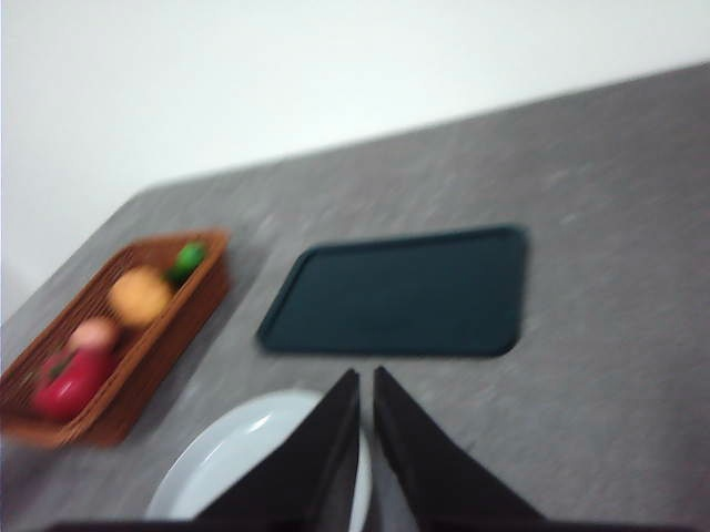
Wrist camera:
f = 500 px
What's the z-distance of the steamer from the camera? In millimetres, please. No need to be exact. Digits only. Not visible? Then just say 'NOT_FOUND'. NOT_FOUND
Say the depth of the shallow round white plate. In millimetres, please. No need to be exact. Digits only. Not visible? Then just say 'NOT_FOUND'. 414
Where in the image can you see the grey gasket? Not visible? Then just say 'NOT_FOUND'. NOT_FOUND
Range to the spot at pixel (622, 57)? In millimetres, please. No need to be exact. Digits only. 623
